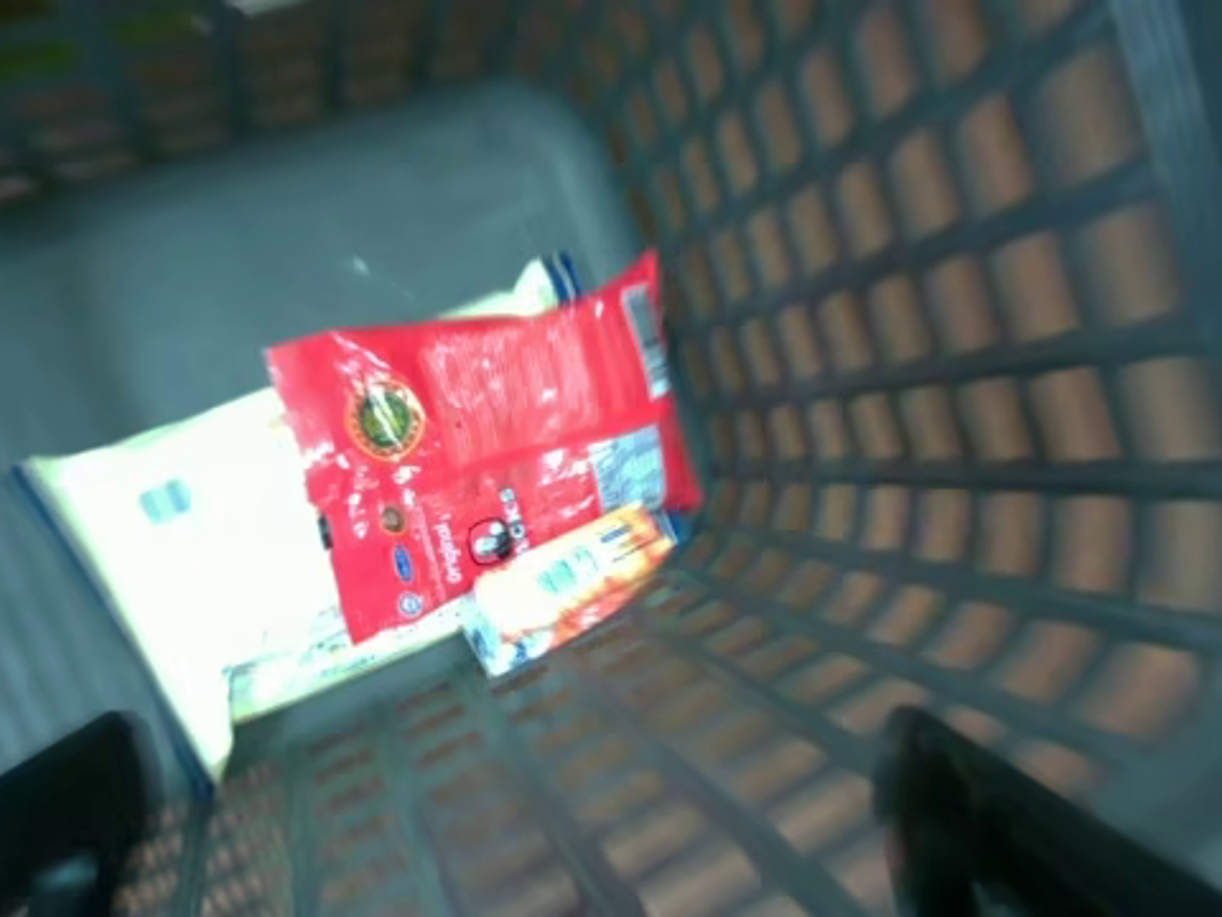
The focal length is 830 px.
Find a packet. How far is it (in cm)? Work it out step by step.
Position in the image: (484, 431)
Edges: (308, 497), (671, 387)
Apparent size = √((671 - 308)² + (497 - 387)²) = 379 px
Real size ≈ 14.8 cm
Distance = focal length × real size / apparent size = 830 × 14.8 / 379 = 32.4 cm
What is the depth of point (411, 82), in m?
0.330
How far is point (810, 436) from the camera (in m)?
0.302
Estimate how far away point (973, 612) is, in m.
0.231
